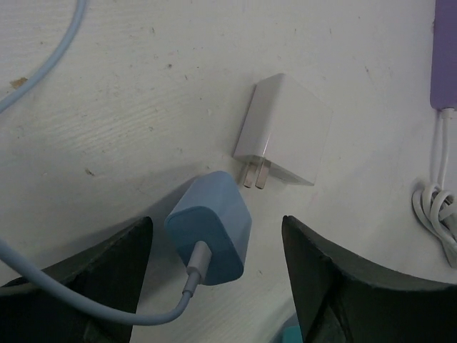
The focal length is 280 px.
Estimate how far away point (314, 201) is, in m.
0.224
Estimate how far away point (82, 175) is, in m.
0.133
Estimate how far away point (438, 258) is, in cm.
36.0
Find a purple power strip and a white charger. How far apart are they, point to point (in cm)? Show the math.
Purple power strip: at (443, 96), depth ~ 33.1 cm
White charger: at (286, 126), depth ~ 17.0 cm
Offset across the image ~ 22.9 cm
Depth offset = 33.1 - 17.0 = 16.1 cm
Distance = sqrt(offset across the image**2 + depth offset**2) = sqrt(22.9**2 + 16.1**2) = 28.0 cm
